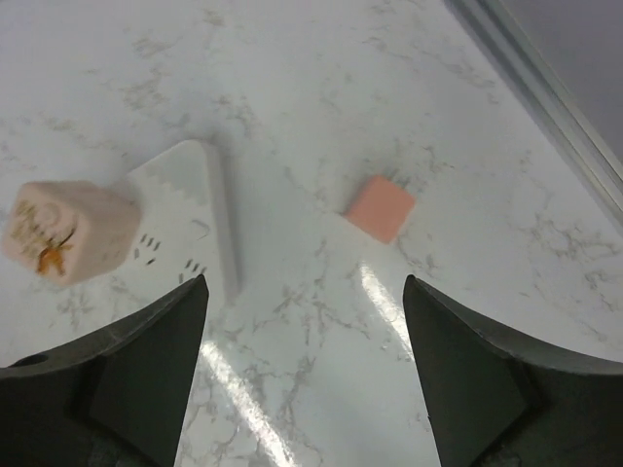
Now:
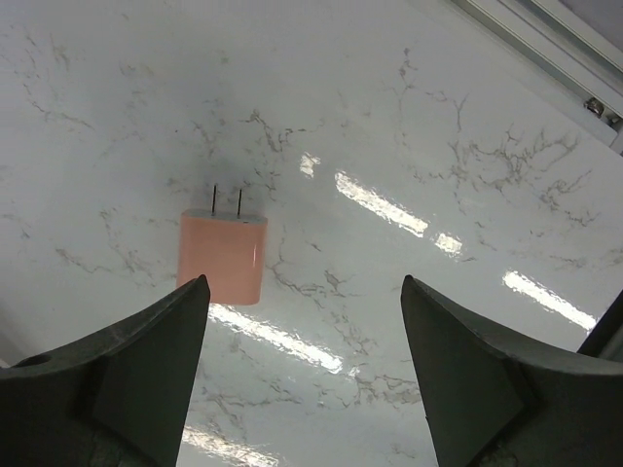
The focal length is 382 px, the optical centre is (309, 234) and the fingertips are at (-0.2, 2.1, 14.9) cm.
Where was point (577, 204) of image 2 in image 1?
[610, 293]
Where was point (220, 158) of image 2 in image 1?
[400, 160]
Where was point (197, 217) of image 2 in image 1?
[378, 178]
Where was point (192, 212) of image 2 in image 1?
[375, 175]
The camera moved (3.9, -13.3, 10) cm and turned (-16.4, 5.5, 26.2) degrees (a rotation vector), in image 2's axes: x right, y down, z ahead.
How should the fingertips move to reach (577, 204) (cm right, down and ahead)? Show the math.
In image 1: (610, 293)
Lens distortion: small
Corrected for the turn = (610, 293) rotated by (16.4, -5.5, -26.2) degrees = (538, 58)
Parallax in y = 58 - 204 = -146 px
Pixels from centre = 58 - 234 = -176 px
Depth = (focal length * move down - pixels from centre * move ahead) / parallax = (382 * (-13.3) - (-176) * 10) / (-146) = (-5080.6 - (-1760)) / (-146) = -3320.6 / (-146) = 22.7 cm
Right of the camera ≈ 16.2 cm
Down from the camera ≈ -1.8 cm
Offset = (right, down, depth) - fingertips = (16.2, -1.8, 22.7) - (-0.2, 2.1, 14.9) = (16.4, -3.9, 7.8) cm
Between the fingers? no
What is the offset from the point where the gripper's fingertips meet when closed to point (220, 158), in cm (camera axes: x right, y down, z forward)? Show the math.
In image 1: (400, 160)
Lens distortion: small
Corrected for the turn = (400, 160) rotated by (16.4, -5.5, -26.2) degrees = (299, 13)
Parallax in y = 13 - 158 = -145 px
Pixels from centre = 13 - 234 = -221 px
Depth = (focal length * move down - pixels from centre * move ahead) / parallax = (382 * (-13.3) - (-221) * 10) / (-145) = (-5080.6 - (-2210)) / (-145) = -2870.6 / (-145) = 19.8 cm
Right of the camera = (x - centre x) * depth / focal length = (220 - 309) * 19.8 / 382 = -4.6 cm
Down from the camera = (y - centre y) * depth / focal length = (158 - 234) * 19.8 / 382 = -3.9 cm
Offset = (right, down, depth) - fingertips = (-4.6, -3.9, 19.8) - (-0.2, 2.1, 14.9) = (-4.4, -6.0, 4.9) cm
Between the fingers? no
